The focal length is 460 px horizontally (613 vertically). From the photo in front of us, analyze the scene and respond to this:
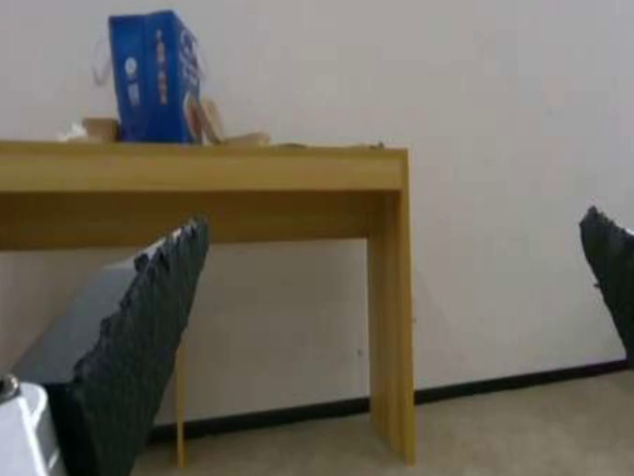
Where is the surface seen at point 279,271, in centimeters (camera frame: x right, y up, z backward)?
(-14.0, -10.3, -186.0)

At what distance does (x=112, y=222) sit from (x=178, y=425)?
581mm

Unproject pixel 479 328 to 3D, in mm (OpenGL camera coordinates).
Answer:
(727, -304, -1988)

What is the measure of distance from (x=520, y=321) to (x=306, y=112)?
1.186m

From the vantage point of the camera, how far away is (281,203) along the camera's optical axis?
69.24 inches

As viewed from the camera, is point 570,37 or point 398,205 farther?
point 570,37

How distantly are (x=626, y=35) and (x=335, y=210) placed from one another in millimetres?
1660

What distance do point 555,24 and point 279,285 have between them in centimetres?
157.6

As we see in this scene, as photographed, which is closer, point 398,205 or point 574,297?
point 398,205

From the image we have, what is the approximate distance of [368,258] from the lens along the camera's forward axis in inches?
70.30

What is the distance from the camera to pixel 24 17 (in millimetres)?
1744

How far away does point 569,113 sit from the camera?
6.855 feet

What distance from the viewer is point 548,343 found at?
2044 mm

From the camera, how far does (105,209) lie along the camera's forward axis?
1.688 metres

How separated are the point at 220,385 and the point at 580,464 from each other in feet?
4.185

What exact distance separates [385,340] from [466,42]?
108.2 cm

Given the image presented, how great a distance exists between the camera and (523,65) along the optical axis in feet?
6.701

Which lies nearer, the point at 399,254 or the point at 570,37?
the point at 399,254

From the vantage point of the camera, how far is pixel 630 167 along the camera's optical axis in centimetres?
215.5

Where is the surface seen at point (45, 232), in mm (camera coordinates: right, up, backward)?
(-913, 14, -1659)

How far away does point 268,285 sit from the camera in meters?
1.853
